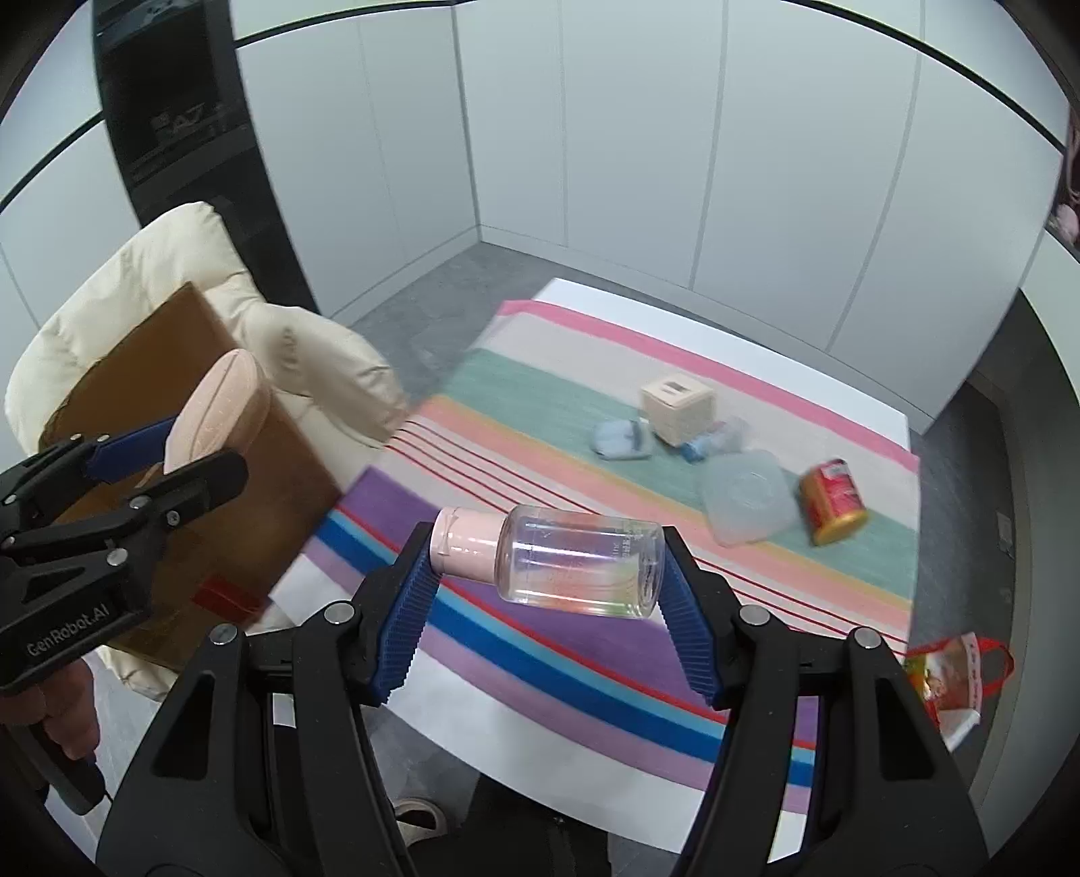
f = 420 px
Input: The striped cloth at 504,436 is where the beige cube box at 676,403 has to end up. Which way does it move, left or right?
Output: Left.
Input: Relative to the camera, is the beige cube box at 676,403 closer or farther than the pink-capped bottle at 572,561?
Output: Farther.
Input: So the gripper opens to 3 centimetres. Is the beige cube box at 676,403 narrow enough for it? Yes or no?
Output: No.
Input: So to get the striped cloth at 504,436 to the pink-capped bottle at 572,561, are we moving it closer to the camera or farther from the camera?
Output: Closer.
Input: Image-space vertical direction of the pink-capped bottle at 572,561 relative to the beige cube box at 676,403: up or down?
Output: Down.
